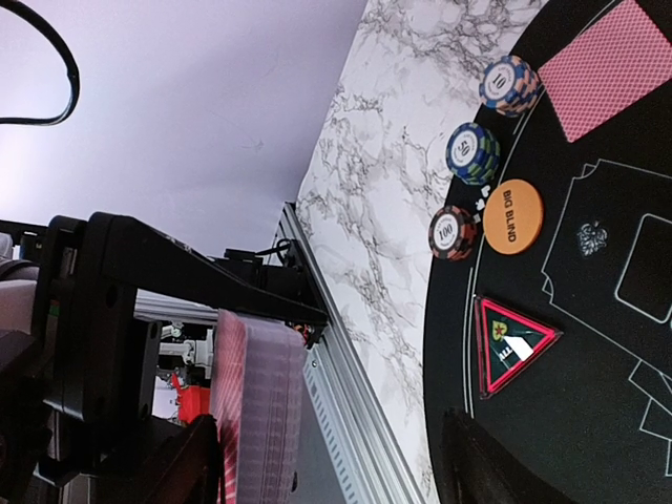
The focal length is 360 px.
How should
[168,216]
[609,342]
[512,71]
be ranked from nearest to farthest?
1. [609,342]
2. [512,71]
3. [168,216]

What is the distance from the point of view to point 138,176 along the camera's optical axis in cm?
61.8

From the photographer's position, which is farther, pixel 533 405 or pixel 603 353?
pixel 533 405

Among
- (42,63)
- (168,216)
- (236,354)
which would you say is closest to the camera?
(236,354)

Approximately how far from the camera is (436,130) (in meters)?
0.30

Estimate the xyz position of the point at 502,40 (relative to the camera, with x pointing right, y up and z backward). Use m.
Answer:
(0.138, 0.165, -0.231)

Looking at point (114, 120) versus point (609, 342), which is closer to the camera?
point (609, 342)

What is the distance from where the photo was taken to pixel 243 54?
1.707ft

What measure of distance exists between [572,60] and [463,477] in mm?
235

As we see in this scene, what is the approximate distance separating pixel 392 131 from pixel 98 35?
49.3 centimetres

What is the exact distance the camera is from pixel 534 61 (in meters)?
0.20

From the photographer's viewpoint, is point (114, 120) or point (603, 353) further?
point (114, 120)

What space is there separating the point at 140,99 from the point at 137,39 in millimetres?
105

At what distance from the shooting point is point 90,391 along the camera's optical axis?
3.73 inches

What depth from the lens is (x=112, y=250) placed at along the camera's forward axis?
99 millimetres

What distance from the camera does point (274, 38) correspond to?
51.3 centimetres

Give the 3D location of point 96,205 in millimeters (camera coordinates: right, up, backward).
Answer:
(-471, 90, -633)

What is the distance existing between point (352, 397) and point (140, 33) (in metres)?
0.60

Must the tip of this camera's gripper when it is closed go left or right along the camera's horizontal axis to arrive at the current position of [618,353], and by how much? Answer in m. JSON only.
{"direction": "right", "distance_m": 0.144}

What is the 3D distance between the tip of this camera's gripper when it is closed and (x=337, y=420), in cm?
33.3

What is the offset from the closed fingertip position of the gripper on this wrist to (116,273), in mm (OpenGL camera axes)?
(-67, 44, -6)

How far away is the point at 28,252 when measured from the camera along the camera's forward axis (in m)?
0.32

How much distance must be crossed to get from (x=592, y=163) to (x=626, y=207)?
34mm

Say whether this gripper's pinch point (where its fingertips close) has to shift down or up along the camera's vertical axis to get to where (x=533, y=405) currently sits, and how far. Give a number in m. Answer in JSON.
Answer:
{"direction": "down", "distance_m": 0.040}

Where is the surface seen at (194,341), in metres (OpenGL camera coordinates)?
(-0.530, -0.370, -1.356)

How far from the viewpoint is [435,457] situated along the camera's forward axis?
0.784 ft

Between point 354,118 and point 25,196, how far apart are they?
0.68m
